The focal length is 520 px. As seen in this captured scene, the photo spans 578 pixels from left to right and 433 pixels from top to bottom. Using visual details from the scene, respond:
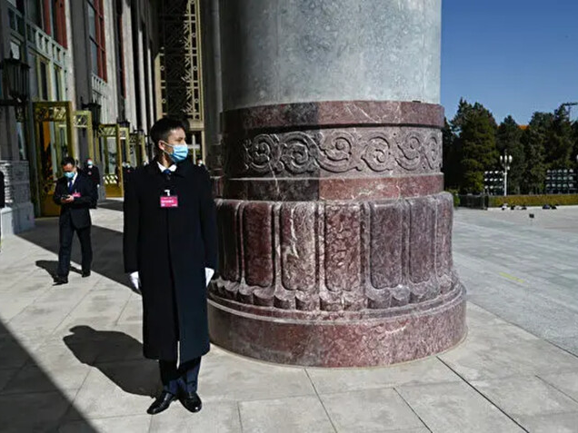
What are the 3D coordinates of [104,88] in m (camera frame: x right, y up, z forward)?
(-9.78, 6.81, 27.44)

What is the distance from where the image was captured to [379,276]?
14.0 ft

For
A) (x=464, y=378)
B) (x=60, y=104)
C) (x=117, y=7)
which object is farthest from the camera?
(x=117, y=7)

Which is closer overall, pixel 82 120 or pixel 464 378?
pixel 464 378

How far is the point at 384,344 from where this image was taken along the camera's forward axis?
4.17 m

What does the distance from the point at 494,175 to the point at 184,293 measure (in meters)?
51.8

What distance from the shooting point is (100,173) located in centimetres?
2407

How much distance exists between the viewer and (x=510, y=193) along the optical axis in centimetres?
5136

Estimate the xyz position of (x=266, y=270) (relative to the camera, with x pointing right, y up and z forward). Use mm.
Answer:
(-189, -464, 4384)

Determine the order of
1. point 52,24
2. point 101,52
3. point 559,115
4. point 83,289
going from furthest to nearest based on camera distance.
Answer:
point 559,115
point 101,52
point 52,24
point 83,289

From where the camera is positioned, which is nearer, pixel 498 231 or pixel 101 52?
pixel 498 231

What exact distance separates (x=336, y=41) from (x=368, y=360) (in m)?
2.63

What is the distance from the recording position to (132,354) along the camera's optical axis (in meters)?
4.55

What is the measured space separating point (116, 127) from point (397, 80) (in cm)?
2128

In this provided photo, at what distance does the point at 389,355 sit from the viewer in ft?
13.7

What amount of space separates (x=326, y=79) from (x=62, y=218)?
512 centimetres

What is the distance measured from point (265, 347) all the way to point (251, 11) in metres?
2.86

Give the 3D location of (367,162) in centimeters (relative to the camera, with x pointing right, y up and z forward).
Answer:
(65, 45, 427)

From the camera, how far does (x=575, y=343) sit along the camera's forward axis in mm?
4651

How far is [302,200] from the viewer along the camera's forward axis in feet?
14.0

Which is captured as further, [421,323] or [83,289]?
[83,289]

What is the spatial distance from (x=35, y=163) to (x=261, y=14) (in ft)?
46.1

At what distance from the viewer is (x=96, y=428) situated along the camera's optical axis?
127 inches
